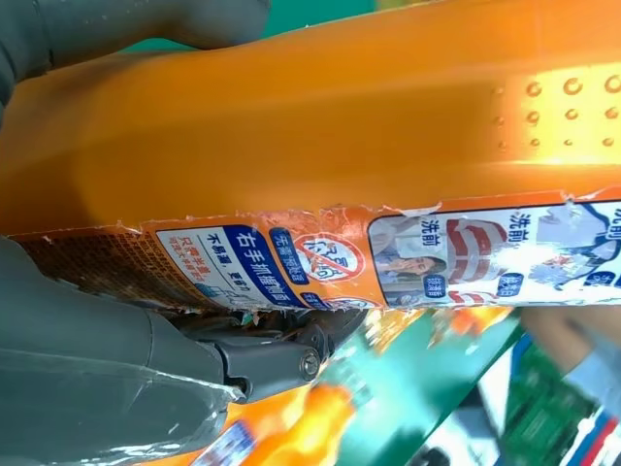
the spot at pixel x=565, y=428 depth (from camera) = 80.9 inches
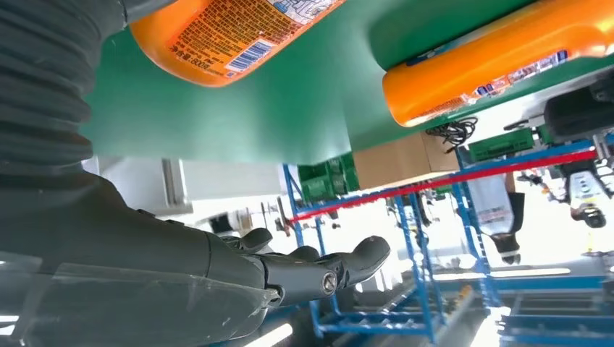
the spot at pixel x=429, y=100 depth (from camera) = 14.2 inches
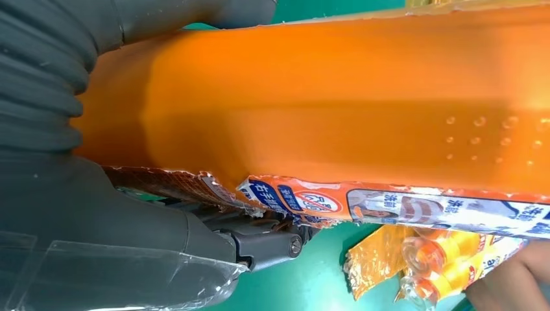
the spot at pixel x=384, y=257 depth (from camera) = 16.3 inches
